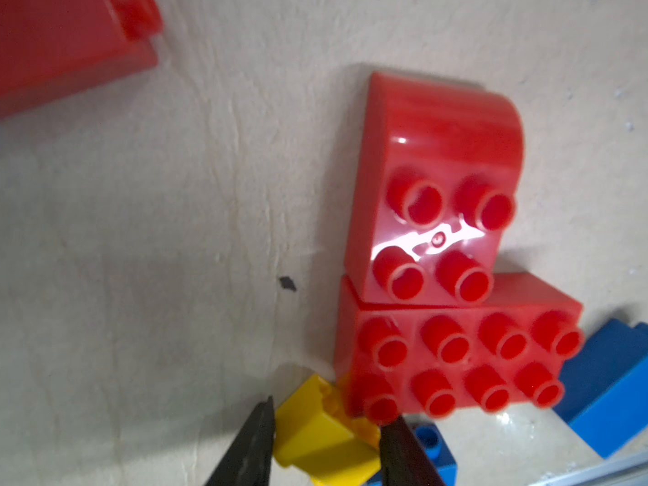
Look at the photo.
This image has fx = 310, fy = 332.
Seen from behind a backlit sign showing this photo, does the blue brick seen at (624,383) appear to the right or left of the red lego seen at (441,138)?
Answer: left
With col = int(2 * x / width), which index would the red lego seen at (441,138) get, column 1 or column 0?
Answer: column 1
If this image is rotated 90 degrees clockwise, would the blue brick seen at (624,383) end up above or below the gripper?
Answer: below
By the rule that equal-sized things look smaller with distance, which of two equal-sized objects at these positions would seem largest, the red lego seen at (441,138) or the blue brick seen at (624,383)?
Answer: the red lego
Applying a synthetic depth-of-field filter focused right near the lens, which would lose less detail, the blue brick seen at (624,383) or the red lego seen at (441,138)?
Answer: the red lego
